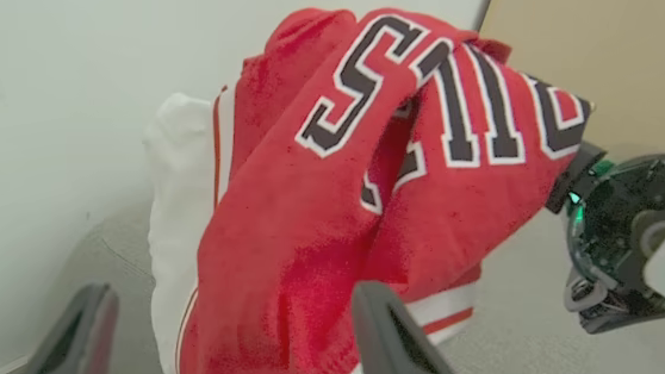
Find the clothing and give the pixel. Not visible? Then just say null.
(315, 242)
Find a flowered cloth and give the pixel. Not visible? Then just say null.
null
